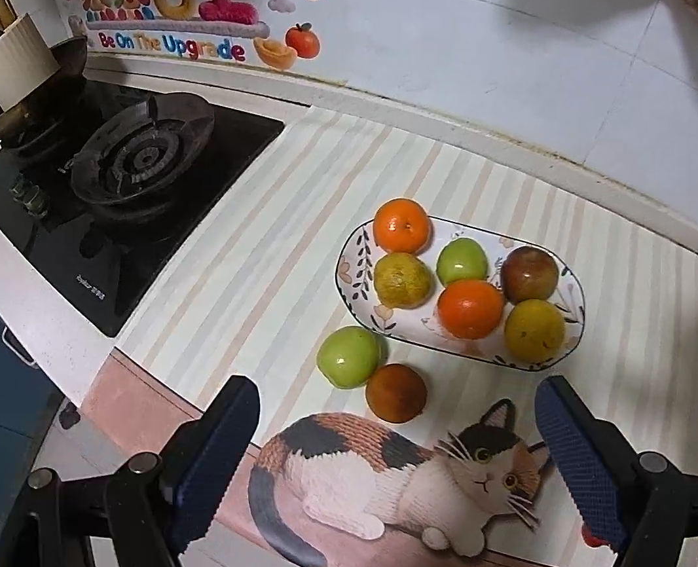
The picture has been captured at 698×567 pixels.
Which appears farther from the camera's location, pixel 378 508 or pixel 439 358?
pixel 439 358

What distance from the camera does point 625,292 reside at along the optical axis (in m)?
0.422

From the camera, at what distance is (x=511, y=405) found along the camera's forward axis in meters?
0.369

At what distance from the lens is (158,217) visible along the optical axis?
50.3 cm

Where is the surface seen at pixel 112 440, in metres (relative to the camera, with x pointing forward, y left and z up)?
(0.364, 0.264, -0.172)

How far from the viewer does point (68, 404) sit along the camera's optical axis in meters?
1.131

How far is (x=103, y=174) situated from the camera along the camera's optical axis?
1.729ft

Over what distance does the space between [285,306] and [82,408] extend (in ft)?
0.920

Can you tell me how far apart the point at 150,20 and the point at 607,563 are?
1.087m

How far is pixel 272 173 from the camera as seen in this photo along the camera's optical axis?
535mm

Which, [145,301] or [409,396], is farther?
[145,301]

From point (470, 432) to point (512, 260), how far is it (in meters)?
0.179

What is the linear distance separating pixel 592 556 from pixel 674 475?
36.4cm

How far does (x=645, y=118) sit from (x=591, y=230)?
172 millimetres

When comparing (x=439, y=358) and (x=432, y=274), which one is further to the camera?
(x=432, y=274)

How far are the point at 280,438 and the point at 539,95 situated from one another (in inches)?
19.42

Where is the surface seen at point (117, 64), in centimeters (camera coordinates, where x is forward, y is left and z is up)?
(73.1, 56.5, 50.1)

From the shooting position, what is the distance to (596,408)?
0.357 meters

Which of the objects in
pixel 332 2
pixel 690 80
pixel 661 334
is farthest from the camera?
pixel 332 2

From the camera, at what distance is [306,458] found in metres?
0.356

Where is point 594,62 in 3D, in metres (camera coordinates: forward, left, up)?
(0.345, -0.274, 0.254)

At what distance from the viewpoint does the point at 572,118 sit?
1.386ft

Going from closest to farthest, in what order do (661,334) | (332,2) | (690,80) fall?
1. (690,80)
2. (661,334)
3. (332,2)
